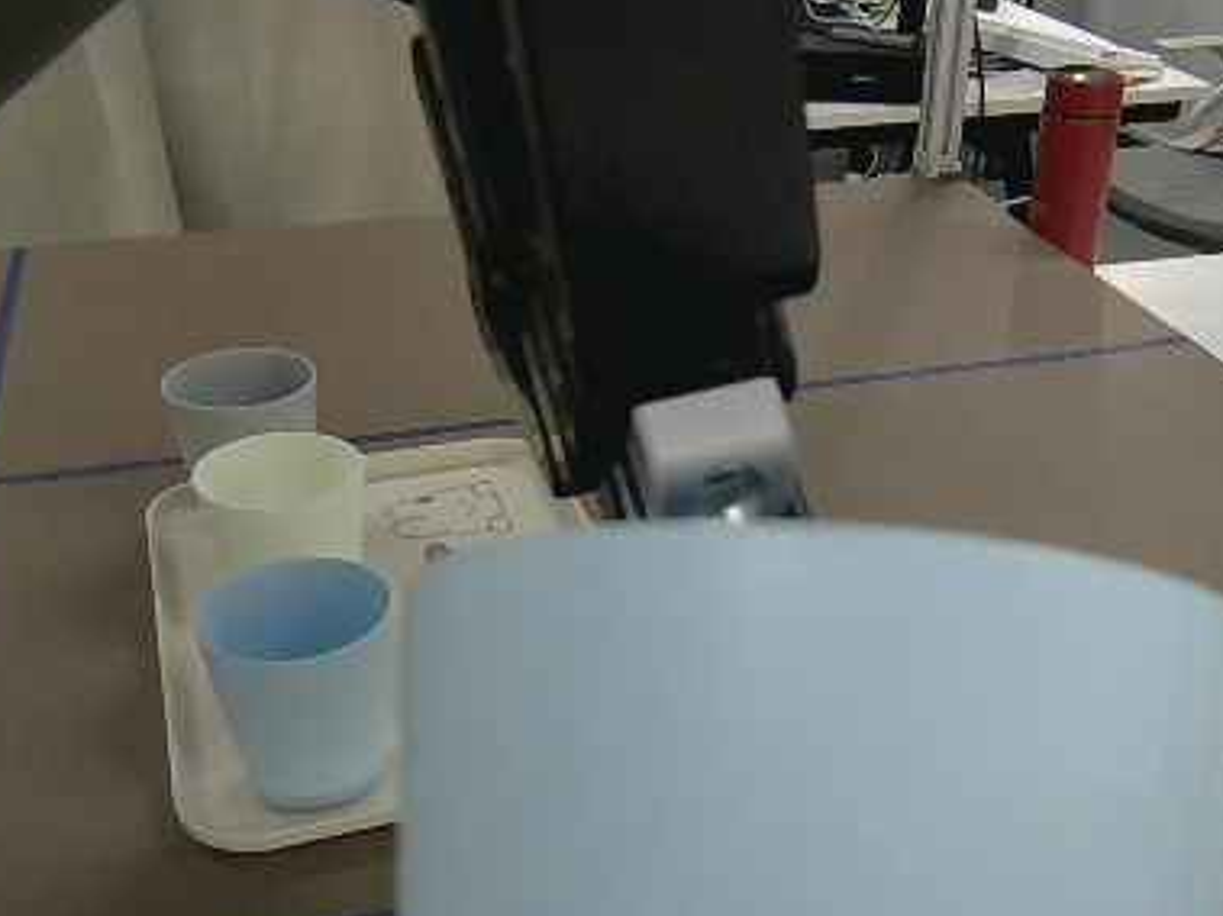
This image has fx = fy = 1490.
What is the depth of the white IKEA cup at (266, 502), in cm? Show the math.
Actual size ≈ 7.0 cm
Edges: (202, 511), (362, 489)
Apparent size = sqrt((362 - 202)^2 + (511 - 489)^2) = 162 px
Depth = focal length * actual size / apparent size = 1490 * 7.0 / 162 = 64.4 cm
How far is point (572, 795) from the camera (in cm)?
11.7
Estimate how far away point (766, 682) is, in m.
0.112
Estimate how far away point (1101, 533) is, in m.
0.829
